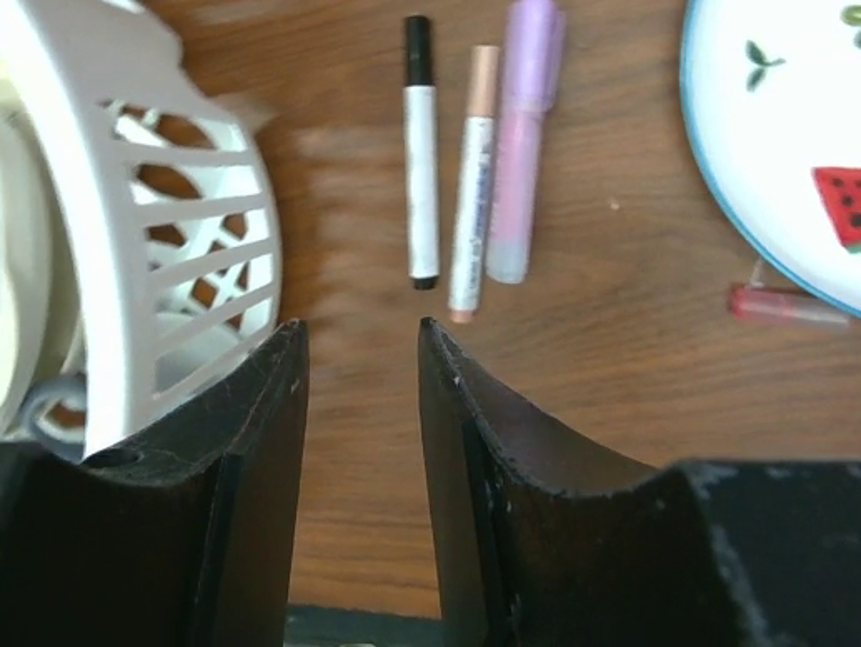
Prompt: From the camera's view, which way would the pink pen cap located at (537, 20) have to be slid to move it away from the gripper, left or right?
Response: Right.

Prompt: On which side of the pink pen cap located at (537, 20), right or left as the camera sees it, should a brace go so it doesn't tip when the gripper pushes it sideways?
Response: Right.

